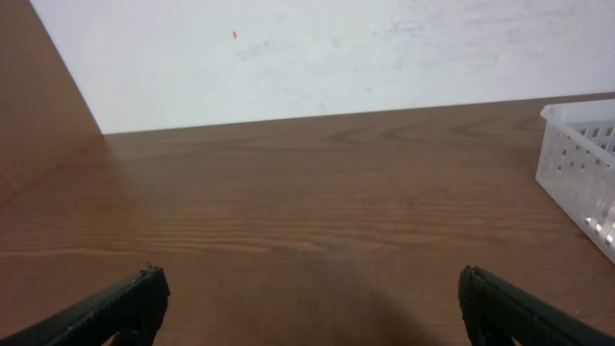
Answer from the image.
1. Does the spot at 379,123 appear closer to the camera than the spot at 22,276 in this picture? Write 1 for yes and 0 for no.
0
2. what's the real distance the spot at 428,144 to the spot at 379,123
~10.8 cm
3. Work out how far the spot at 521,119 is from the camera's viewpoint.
~50.2 cm
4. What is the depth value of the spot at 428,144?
~47.7 cm
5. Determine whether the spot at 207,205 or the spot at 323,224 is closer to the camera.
The spot at 323,224
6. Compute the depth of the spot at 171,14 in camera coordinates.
~53.8 cm
